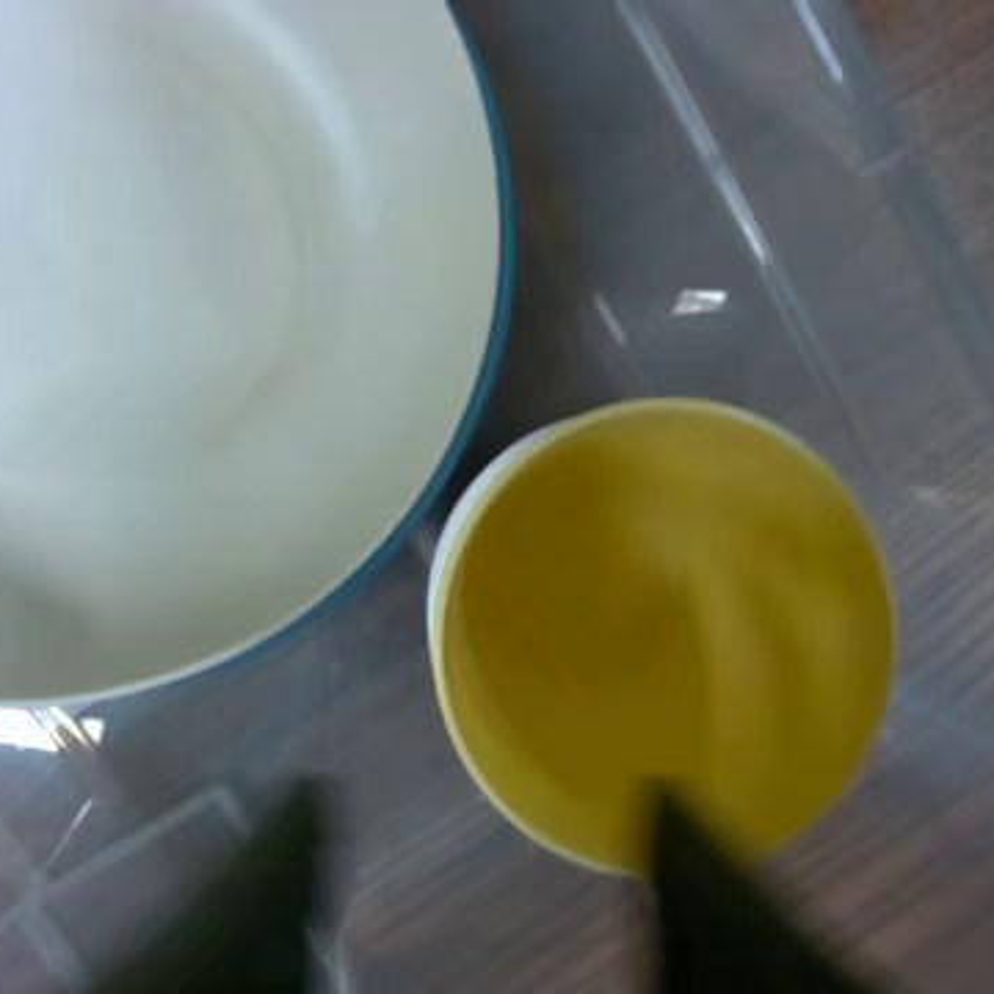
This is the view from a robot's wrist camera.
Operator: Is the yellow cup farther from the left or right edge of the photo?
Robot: left
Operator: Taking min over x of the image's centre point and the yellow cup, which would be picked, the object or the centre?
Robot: the centre
